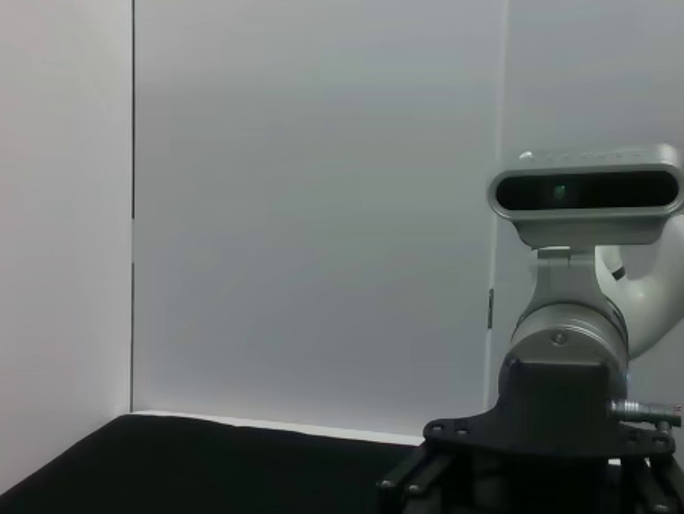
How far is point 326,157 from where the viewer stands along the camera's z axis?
0.895m

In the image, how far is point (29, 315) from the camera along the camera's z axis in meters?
0.807

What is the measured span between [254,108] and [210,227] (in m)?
0.130

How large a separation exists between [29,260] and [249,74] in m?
0.272

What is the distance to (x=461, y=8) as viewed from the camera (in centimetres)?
84.1

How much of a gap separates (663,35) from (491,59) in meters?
0.150

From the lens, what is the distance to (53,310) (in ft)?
2.762

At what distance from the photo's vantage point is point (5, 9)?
739mm

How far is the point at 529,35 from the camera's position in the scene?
832 millimetres

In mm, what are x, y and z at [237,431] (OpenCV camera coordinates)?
(-109, 183, 975)

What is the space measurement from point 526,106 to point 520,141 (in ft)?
0.106

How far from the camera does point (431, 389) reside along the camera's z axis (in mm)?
918

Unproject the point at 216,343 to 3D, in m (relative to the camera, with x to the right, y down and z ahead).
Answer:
(-0.130, 0.090, 0.956)

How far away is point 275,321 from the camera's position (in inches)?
36.95

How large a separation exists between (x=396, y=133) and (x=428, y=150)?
3.4 centimetres

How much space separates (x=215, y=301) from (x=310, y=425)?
160 millimetres

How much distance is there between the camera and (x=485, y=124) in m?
0.855

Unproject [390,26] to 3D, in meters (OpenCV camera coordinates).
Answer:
(0.045, -0.217, 0.858)
